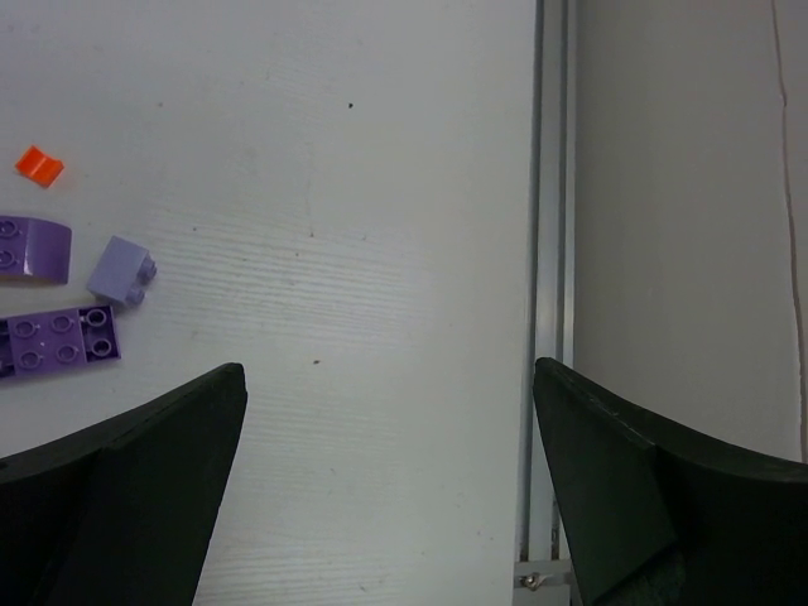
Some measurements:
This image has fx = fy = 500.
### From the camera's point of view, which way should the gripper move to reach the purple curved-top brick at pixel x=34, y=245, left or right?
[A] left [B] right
A

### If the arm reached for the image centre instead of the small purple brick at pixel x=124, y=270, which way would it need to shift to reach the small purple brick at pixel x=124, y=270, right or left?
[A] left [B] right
A

